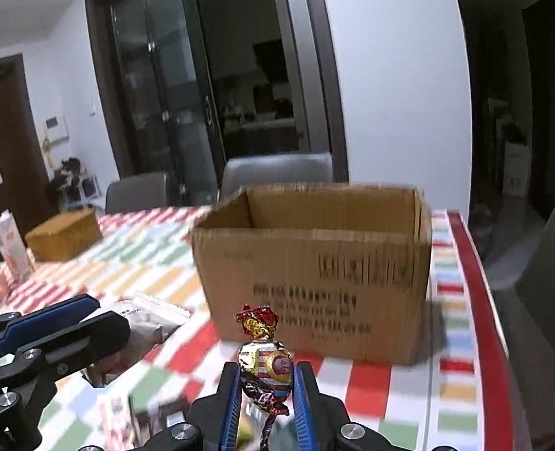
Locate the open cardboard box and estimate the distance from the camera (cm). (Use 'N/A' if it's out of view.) (314, 271), 27.7 cm
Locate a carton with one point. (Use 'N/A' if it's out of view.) (13, 240)
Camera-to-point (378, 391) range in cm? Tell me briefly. The z-distance from the camera to point (378, 391) is 26.9 cm.
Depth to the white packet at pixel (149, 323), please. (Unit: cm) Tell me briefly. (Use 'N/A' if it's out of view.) In camera coordinates, the white packet at pixel (149, 323) has a depth of 13.8 cm.
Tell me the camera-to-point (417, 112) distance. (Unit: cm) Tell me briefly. Measured from the camera, point (417, 112) is 126.3 cm away.
